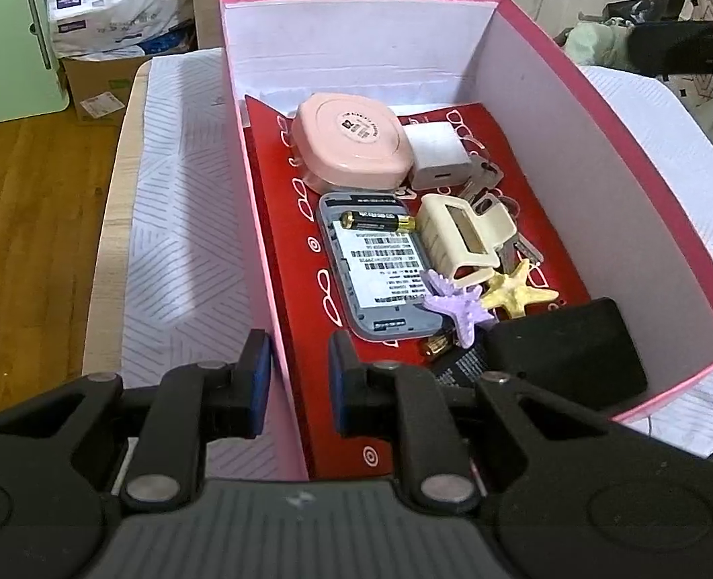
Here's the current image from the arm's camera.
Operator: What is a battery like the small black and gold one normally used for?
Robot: Powering small electronic devices
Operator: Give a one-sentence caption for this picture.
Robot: A black gripper reaches over the edge of an open pink-edged box that holds a mix of small objects on a red patterned lining.
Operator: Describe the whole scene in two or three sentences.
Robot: An open box with pink edges and pale inner walls sits on a table with a white patterned covering. Inside, on a red lining, are a round-cornered pink case, a gray case with a printed label, a battery, star-shaped items in purple and yellow, and a black rectangular object. A black two-fingered gripper is in the foreground, and a wooden floor and a cardboard box can be seen at the upper left.
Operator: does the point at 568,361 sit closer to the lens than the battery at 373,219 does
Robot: Yes
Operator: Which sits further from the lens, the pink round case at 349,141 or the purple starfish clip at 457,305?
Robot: The pink round case
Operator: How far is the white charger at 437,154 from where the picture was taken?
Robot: 33.3 centimeters
